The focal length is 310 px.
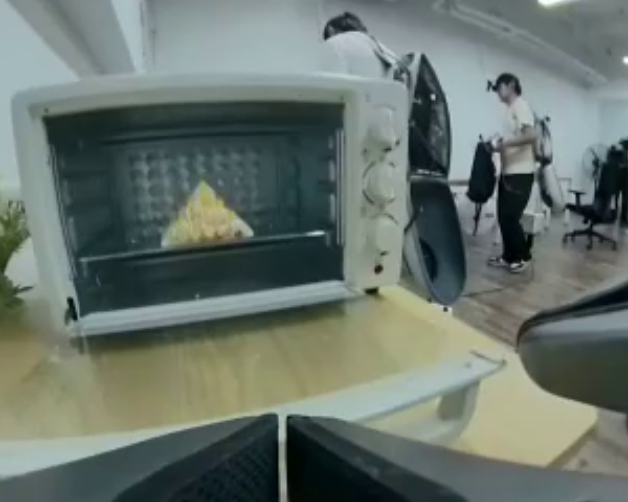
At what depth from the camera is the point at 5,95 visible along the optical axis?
40.2cm

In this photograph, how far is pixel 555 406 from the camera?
21.9 centimetres

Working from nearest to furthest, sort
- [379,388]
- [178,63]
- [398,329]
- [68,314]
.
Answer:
1. [379,388]
2. [68,314]
3. [398,329]
4. [178,63]

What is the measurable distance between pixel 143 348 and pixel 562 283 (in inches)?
122.45

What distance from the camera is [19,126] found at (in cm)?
20.9

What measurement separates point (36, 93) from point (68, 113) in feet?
0.117

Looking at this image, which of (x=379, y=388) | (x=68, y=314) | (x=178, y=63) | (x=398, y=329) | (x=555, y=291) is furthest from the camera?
(x=178, y=63)

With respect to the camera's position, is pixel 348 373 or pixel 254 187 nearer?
pixel 348 373

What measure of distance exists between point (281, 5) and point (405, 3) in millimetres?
1580

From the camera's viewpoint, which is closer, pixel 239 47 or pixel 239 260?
pixel 239 260

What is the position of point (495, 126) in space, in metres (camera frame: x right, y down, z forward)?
(2.562, -1.750, 4.084)

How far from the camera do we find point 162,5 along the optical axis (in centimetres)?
244.2

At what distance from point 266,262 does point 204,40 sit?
10.674 ft

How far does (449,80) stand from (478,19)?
94.7 cm

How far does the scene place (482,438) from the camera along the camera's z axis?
201 millimetres

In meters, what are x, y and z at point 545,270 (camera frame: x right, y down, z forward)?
(2.156, 0.163, 2.655)

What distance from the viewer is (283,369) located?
0.947ft

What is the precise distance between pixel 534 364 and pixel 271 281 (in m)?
0.315

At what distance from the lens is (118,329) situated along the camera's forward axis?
29.8cm

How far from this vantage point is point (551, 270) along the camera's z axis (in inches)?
104.37

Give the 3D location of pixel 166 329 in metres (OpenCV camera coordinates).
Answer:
(-0.175, 0.094, 0.344)

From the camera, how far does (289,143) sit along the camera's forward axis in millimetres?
354

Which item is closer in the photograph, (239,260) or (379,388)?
(379,388)
